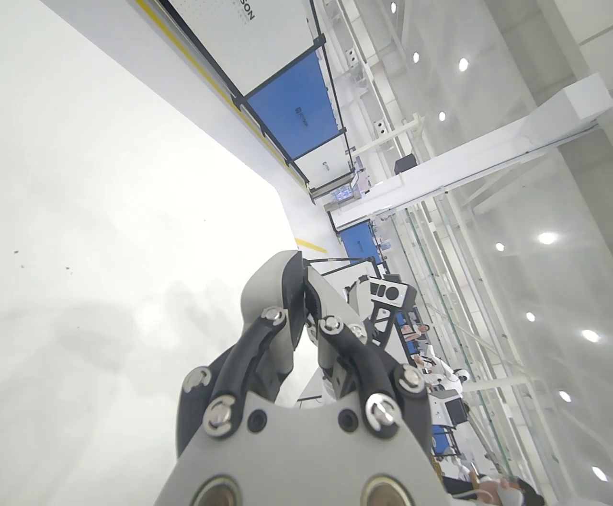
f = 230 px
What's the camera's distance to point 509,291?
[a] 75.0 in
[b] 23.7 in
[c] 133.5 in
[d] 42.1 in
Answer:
[c]
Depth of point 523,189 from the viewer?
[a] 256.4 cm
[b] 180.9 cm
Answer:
[a]
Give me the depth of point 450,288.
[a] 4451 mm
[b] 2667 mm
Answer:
[a]
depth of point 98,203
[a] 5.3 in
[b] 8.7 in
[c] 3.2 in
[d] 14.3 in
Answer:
[b]
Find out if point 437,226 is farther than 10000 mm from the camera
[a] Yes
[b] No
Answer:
[b]
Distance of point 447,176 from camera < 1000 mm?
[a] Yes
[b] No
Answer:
[b]
